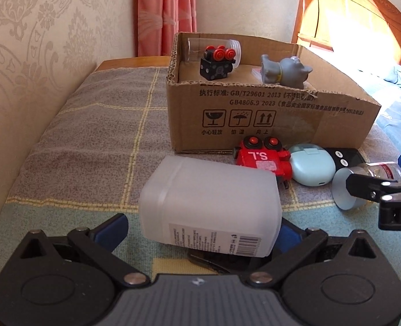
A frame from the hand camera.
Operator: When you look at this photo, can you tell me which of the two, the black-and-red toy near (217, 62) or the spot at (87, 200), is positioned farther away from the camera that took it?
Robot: the black-and-red toy near (217, 62)
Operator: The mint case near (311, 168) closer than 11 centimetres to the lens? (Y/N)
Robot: N
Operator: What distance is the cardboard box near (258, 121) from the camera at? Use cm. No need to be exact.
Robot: 19 centimetres
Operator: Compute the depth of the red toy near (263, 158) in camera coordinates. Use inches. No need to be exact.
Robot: 7 inches
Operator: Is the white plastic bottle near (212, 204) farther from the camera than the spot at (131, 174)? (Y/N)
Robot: N
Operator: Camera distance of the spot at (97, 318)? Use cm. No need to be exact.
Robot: 4 centimetres
